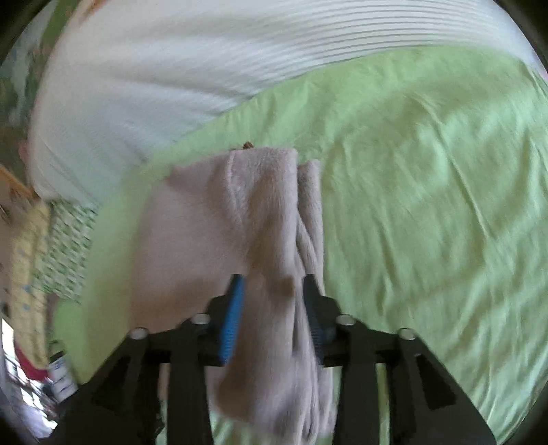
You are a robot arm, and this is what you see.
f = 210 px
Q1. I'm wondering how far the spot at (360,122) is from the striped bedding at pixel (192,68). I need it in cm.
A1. approx. 22.7 centimeters

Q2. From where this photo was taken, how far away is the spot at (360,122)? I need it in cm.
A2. approx. 19.3 centimeters

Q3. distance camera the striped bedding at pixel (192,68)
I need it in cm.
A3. approx. 21.1 centimeters

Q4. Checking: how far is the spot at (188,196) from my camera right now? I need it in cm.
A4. approx. 23.9 centimeters

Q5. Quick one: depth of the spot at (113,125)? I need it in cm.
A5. approx. 25.9 centimeters

